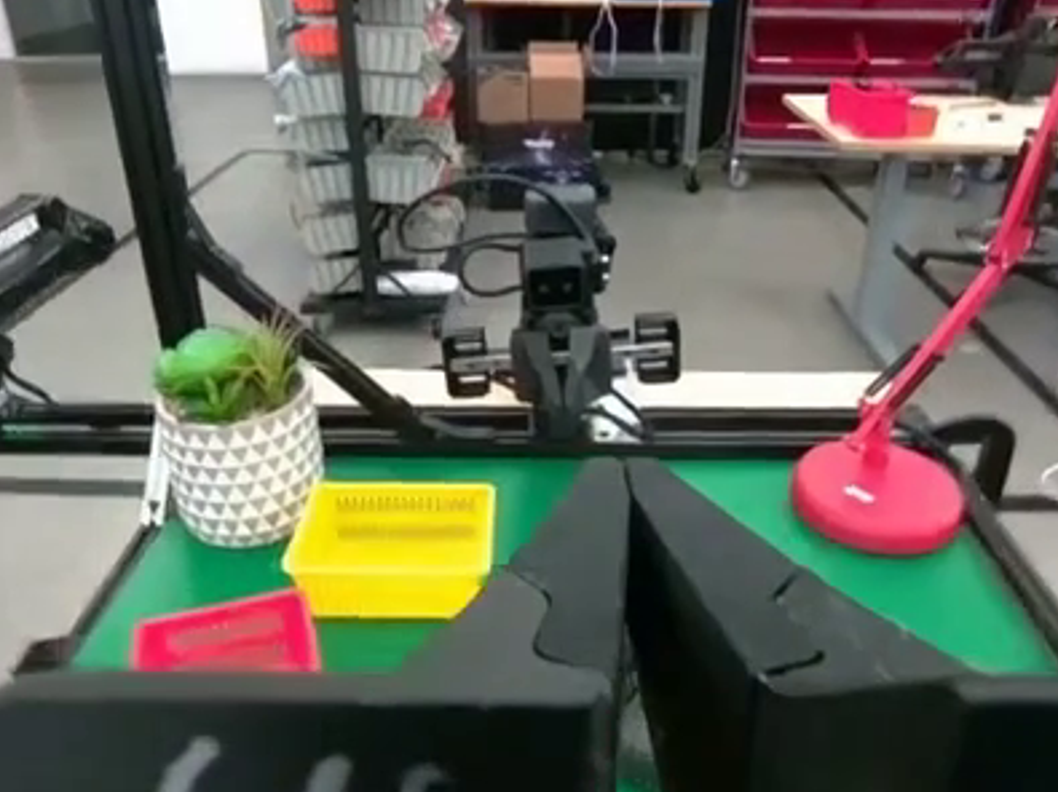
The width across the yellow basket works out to 6 inches.
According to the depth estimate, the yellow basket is 25 inches from the camera.
